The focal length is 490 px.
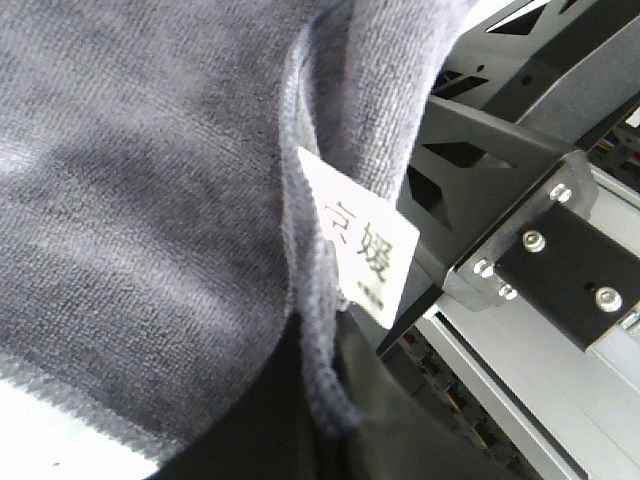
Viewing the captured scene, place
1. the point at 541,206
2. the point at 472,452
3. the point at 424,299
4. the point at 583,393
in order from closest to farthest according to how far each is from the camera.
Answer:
the point at 472,452 → the point at 541,206 → the point at 583,393 → the point at 424,299

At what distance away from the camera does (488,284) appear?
0.27 meters

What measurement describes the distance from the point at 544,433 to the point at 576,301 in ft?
0.51

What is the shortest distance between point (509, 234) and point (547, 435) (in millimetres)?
171

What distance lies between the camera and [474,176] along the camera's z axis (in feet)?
0.90

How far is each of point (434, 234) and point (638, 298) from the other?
0.10 metres

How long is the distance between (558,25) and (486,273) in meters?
0.16

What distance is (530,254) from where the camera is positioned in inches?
9.76

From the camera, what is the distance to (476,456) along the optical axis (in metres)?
0.06

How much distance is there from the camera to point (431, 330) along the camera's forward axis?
44.5 cm

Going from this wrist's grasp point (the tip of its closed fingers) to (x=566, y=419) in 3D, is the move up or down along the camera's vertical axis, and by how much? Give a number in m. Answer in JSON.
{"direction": "down", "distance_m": 0.095}

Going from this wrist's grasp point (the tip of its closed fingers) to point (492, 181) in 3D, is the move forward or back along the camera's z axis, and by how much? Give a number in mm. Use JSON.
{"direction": "forward", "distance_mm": 142}

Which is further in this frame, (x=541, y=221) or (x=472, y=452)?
(x=541, y=221)

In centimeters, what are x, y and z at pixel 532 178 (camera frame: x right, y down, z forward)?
(10.5, -1.9, 24.4)

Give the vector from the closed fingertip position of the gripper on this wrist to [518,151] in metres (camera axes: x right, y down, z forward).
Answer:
(0.105, -0.067, 0.139)

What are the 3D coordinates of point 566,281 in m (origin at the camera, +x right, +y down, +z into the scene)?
(0.117, 0.030, 0.234)

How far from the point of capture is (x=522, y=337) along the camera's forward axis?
34.6cm

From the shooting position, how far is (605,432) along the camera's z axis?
0.971ft

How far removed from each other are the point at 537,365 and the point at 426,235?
138mm

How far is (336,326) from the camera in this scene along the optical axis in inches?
4.17

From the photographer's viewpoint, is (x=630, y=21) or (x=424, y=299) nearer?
(x=630, y=21)

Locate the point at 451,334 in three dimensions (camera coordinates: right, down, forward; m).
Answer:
(0.111, 0.097, 0.412)

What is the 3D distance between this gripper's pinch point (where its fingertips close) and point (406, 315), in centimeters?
28.3

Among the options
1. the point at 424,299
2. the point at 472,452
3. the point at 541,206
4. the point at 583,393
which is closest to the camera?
the point at 472,452

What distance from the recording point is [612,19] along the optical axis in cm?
27.4

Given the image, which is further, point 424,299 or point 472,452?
point 424,299

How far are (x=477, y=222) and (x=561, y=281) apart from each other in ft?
0.15
